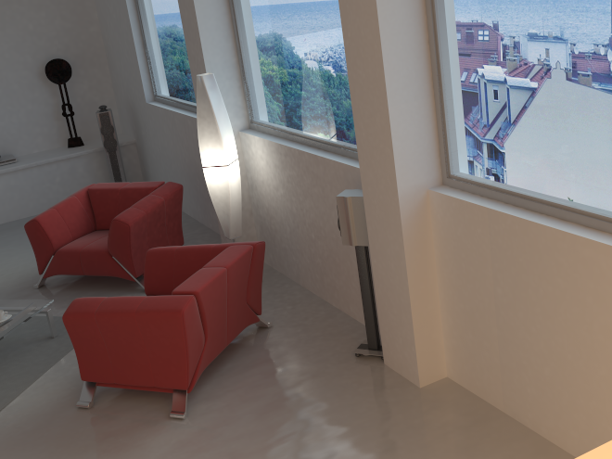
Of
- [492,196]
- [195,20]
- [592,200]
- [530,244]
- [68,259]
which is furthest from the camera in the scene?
[68,259]

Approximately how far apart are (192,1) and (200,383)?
315 cm

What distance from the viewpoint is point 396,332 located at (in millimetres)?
5044

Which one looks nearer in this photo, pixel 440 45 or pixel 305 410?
pixel 440 45

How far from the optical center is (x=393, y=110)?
14.6 ft

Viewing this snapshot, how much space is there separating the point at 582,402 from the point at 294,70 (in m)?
3.25

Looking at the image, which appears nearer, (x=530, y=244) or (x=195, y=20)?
(x=530, y=244)

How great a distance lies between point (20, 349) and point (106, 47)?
5.33 metres

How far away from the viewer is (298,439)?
4.62m

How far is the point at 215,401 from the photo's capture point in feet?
16.9

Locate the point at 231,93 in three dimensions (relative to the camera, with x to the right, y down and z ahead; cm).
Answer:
(-64, -116, 697)

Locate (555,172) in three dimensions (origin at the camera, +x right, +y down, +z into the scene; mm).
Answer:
(1179, -272, 3878)

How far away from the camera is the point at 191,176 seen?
867 centimetres

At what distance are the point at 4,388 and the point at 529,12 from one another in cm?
425

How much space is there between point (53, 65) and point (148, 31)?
5.75ft

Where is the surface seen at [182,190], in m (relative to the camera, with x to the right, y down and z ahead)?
(-1.15, -0.36, 7.64)

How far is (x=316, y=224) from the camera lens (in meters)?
6.16

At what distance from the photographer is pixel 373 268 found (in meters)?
5.09

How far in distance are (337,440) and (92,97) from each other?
24.2 feet

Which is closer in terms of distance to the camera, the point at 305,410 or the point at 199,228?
the point at 305,410

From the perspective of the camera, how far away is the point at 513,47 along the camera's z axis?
12.8ft

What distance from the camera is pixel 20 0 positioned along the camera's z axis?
395 inches

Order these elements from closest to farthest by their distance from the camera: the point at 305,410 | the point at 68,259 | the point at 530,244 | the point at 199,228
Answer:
the point at 530,244, the point at 305,410, the point at 68,259, the point at 199,228
